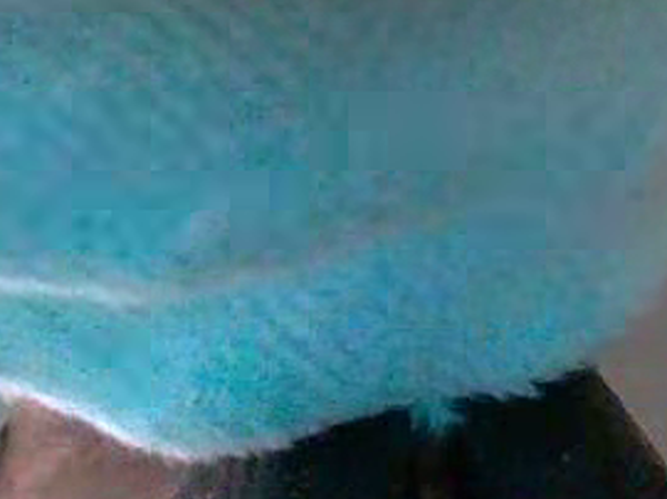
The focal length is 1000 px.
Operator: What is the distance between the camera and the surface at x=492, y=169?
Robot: 6 centimetres.
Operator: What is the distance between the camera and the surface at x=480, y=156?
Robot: 6 centimetres.
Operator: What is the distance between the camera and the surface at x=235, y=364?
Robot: 6 centimetres.
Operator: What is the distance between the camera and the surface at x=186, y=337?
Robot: 6 centimetres.
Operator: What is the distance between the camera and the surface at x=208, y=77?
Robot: 6 centimetres.
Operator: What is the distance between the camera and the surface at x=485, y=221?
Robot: 6 centimetres.
